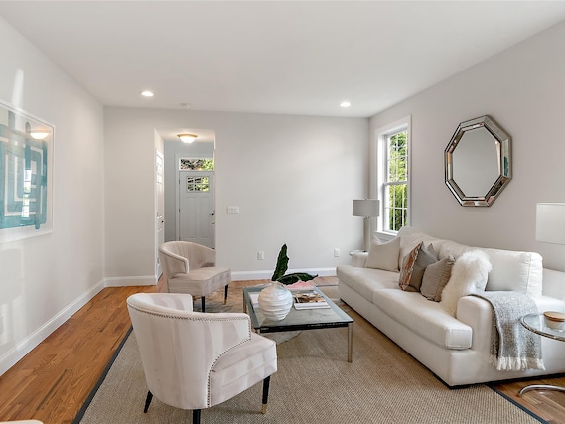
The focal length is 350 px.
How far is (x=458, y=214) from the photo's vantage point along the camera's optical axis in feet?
12.6

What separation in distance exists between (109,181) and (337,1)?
13.1ft

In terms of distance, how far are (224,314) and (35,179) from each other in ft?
7.48

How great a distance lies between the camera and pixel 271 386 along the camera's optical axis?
2368 mm

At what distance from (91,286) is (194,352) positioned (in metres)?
3.44

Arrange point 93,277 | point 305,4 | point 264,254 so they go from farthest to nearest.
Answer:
point 264,254 → point 93,277 → point 305,4

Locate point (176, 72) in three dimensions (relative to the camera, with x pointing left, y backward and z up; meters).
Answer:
(1.11, -3.65, 1.45)

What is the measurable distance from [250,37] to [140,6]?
85 cm

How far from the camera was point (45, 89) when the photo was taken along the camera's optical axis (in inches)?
126

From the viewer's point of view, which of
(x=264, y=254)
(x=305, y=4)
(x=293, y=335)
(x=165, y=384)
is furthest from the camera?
(x=264, y=254)

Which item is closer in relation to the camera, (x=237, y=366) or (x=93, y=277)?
(x=237, y=366)

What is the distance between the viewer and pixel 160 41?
9.57 feet

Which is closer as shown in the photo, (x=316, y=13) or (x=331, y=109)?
(x=316, y=13)

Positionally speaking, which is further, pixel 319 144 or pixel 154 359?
pixel 319 144

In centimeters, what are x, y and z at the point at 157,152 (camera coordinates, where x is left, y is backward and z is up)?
(194, -541, 92)

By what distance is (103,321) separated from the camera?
3613 mm

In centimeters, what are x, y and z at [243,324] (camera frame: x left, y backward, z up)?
(20, -185, -59)

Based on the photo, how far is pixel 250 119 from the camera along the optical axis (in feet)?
17.8

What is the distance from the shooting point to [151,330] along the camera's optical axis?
1.73 metres

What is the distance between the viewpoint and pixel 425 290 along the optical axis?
301 centimetres

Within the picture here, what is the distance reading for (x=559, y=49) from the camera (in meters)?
2.71

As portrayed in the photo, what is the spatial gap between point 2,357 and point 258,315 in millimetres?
1862

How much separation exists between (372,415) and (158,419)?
1.24 meters
